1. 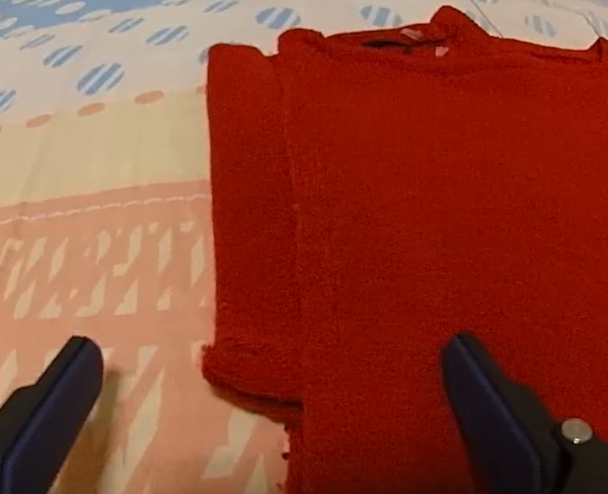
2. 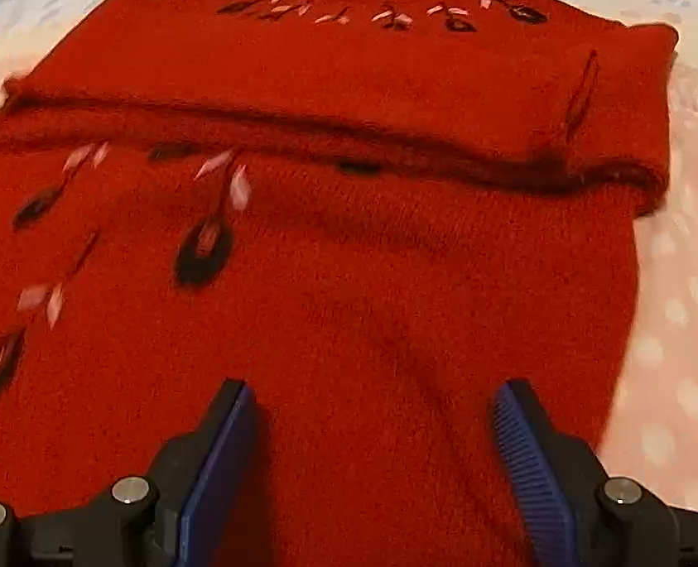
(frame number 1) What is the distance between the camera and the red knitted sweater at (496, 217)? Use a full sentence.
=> The red knitted sweater at (496, 217) appears at a camera distance of 15.3 centimetres.
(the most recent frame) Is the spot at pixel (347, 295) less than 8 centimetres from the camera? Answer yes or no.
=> No.
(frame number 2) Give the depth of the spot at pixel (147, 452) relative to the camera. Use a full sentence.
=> The spot at pixel (147, 452) sits 12.1 centimetres from the camera.
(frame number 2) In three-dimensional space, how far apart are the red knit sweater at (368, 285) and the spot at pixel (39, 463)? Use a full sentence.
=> Taking depth into account, the red knit sweater at (368, 285) and the spot at pixel (39, 463) are 11.1 centimetres apart.
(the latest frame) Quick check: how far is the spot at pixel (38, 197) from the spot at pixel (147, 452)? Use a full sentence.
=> The spot at pixel (38, 197) and the spot at pixel (147, 452) are 14.3 centimetres apart.
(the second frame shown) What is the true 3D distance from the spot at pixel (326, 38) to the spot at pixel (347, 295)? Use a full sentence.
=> The estimated distance from the spot at pixel (347, 295) to the spot at pixel (326, 38) is 18.1 centimetres.
